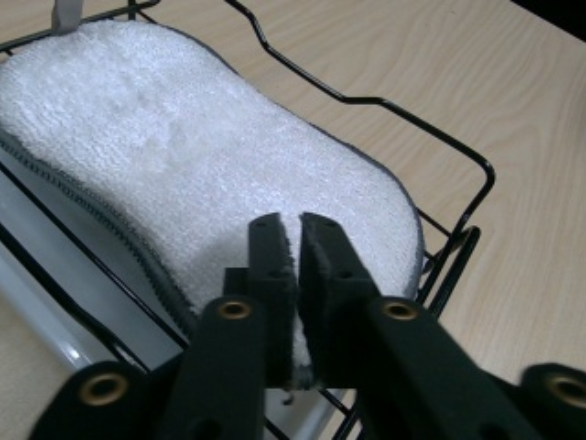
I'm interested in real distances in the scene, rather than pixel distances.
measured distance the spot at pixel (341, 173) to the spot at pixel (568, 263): 173 mm
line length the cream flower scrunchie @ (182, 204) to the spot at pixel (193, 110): no cream flower scrunchie in view
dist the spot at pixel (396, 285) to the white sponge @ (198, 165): 71 mm
